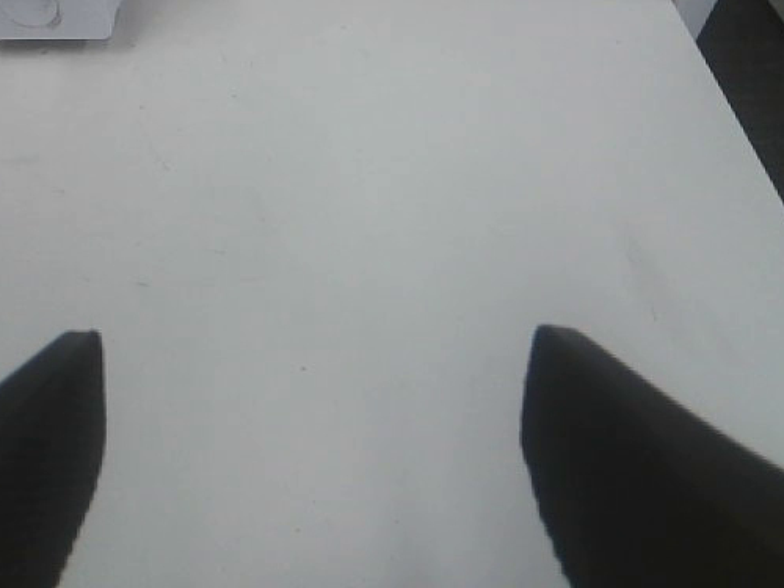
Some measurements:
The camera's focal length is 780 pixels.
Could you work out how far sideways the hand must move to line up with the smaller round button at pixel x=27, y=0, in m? left: 0.167 m
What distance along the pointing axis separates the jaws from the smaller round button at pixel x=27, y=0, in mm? 391 mm
